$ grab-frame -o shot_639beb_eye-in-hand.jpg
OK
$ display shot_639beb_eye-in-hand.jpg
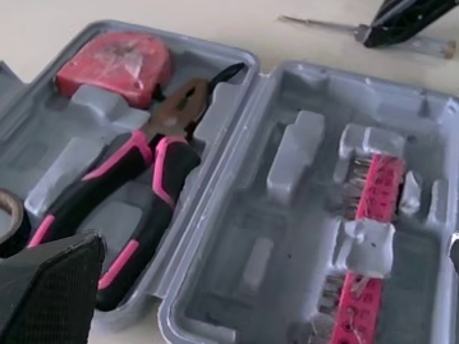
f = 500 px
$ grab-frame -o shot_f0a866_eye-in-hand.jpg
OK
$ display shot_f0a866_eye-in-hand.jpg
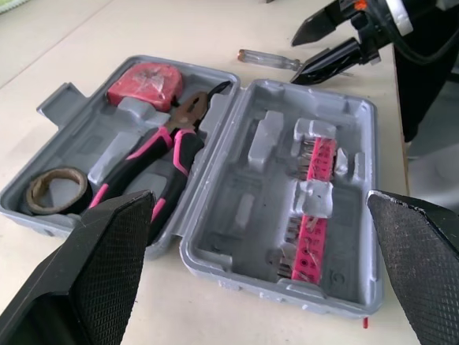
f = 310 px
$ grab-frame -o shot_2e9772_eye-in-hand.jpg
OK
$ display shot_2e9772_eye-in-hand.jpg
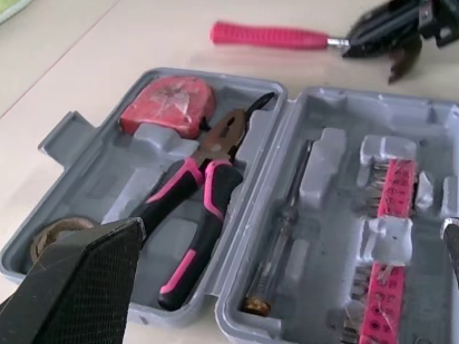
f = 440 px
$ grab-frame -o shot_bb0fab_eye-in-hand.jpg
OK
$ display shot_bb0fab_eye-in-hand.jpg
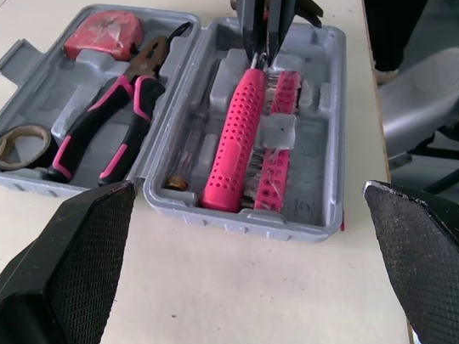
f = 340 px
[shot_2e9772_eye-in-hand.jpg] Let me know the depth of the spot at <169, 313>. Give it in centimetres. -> Roughly 21.7 cm
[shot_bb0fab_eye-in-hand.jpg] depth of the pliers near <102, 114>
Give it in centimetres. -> Roughly 25.0 cm
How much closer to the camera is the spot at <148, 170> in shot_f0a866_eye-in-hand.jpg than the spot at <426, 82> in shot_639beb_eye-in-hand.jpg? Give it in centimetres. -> 10.7 cm
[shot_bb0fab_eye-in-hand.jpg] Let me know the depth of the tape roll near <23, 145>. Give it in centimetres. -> Roughly 24.0 cm
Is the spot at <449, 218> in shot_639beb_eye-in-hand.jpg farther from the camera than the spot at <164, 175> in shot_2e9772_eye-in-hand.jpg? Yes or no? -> No
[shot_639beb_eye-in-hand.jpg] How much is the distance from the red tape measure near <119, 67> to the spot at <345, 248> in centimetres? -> Roughly 17.2 cm
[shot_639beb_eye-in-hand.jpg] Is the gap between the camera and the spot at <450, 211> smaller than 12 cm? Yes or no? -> No
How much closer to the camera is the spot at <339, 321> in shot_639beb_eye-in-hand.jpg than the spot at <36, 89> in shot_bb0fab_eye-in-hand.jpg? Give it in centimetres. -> 6.3 cm
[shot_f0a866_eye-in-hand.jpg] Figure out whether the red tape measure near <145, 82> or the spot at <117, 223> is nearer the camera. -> The spot at <117, 223>
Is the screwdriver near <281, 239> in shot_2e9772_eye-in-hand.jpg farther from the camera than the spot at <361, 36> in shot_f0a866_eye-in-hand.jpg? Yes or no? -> No
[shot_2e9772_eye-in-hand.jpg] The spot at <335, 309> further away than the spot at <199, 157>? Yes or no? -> No
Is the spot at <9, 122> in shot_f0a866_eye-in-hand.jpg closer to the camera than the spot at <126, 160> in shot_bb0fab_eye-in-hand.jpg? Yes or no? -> No
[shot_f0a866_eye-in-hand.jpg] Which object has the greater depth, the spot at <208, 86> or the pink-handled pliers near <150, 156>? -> The spot at <208, 86>
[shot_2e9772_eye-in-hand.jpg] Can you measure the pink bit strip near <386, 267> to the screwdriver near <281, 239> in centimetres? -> Roughly 5.9 cm
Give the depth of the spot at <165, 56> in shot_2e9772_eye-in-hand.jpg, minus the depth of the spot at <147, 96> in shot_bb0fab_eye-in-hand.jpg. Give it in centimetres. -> 16.5 cm
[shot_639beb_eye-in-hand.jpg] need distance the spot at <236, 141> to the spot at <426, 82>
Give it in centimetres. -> Roughly 15.9 cm
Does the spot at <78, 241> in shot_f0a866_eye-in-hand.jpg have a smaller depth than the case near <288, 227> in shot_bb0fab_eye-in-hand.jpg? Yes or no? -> Yes
